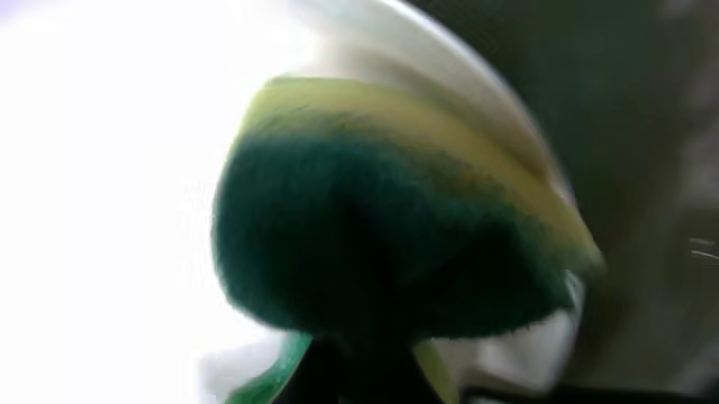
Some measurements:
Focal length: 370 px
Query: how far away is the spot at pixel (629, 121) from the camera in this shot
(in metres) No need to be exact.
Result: 0.11
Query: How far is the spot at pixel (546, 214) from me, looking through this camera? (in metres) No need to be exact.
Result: 0.11
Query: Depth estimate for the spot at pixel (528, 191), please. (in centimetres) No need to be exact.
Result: 11
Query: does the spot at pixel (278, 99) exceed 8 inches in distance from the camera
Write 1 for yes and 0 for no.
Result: 0
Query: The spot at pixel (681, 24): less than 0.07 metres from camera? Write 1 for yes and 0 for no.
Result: 0
